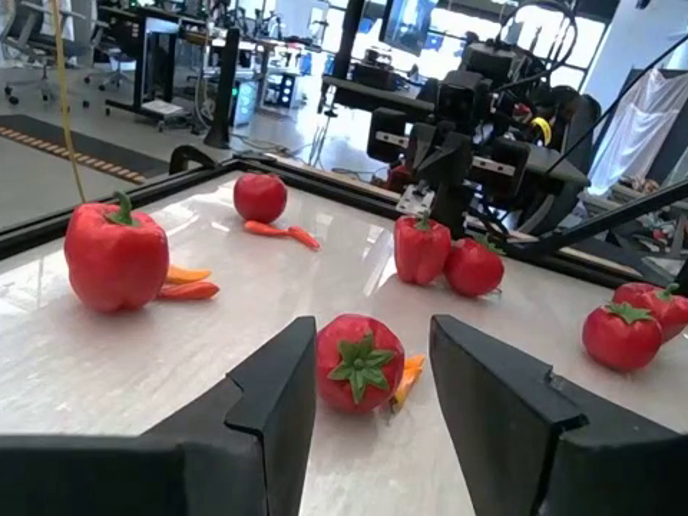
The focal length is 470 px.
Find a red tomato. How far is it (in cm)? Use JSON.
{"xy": [360, 350], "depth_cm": 29.9}
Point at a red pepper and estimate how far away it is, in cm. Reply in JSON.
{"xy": [115, 248], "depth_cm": 33.1}
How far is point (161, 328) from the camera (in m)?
0.367
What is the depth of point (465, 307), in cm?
52.4
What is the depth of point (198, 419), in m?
0.061
